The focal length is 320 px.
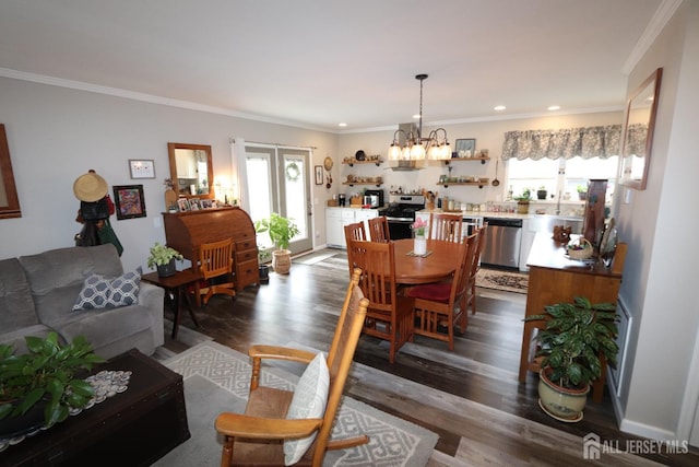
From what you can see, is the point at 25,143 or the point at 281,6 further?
the point at 25,143

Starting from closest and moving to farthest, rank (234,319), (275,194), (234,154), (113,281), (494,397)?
(494,397) < (113,281) < (234,319) < (234,154) < (275,194)

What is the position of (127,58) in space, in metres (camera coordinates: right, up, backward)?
(-1.77, 1.39, -2.57)

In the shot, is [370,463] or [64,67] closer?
[370,463]

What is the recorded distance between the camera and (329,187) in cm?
700

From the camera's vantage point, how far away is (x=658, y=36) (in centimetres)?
211

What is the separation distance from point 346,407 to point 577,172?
5.23 meters

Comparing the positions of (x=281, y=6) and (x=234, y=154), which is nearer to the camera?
(x=281, y=6)

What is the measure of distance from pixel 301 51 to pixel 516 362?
9.95 feet

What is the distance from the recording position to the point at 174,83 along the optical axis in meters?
3.29

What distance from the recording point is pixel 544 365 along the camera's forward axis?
2111 mm

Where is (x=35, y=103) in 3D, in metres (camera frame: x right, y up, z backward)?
(-2.91, 1.20, -2.98)

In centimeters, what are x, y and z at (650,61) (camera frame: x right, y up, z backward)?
(213, 121, -228)

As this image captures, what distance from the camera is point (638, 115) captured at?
94.7 inches

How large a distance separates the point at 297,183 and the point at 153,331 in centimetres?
388

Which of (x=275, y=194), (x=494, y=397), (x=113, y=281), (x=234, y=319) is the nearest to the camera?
(x=494, y=397)

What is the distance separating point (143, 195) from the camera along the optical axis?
3840 millimetres

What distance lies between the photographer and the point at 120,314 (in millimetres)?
2605

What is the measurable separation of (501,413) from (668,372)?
948 mm

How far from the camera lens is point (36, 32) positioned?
6.82 ft

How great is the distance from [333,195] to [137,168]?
4031mm

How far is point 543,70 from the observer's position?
3.00 meters

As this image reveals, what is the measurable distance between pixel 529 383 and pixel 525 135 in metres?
4.29
